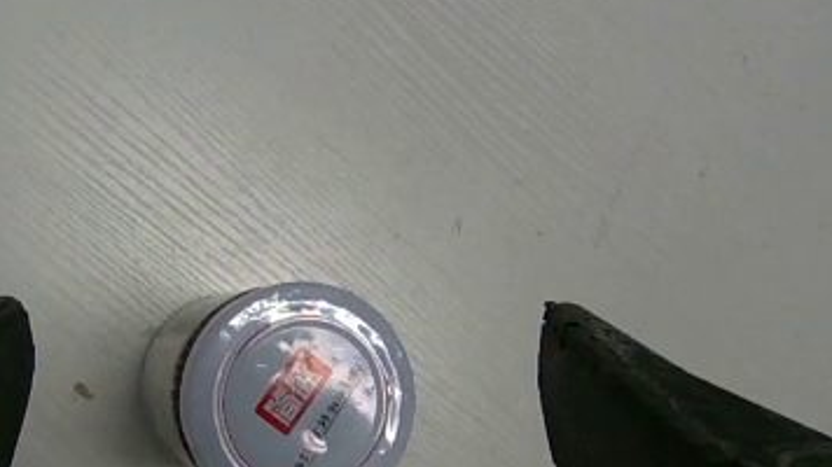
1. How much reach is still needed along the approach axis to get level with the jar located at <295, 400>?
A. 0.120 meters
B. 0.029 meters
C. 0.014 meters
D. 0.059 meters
B
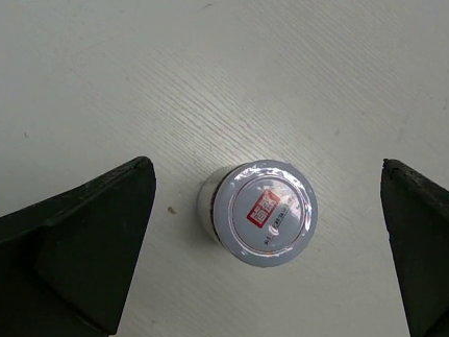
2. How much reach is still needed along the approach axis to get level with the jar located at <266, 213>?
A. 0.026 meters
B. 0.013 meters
A
